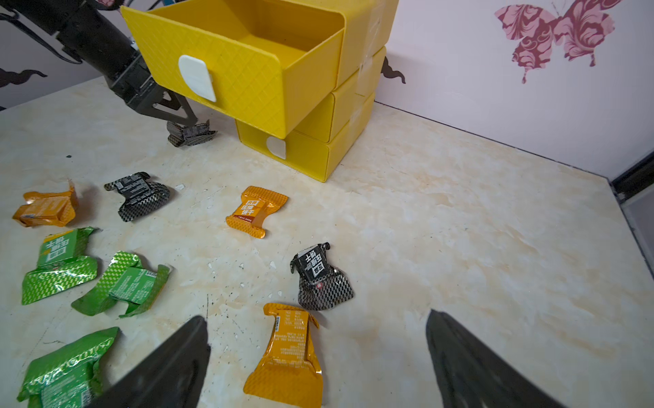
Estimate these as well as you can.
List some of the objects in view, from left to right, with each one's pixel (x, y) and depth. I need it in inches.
green snack packet: [49, 279], 10.0 in
green snack packet: [56, 248], 10.6 in
green snack packet: [69, 376], 7.9 in
green snack packet: [104, 295], 10.0 in
black snack packet: [142, 197], 13.0 in
orange snack packet: [258, 203], 13.1 in
yellow drawer box: [265, 65], 6.8 in
orange snack packet: [289, 371], 8.5 in
yellow drawer box: [317, 159], 14.3 in
black snack packet: [323, 286], 10.7 in
yellow drawer box: [323, 123], 12.2 in

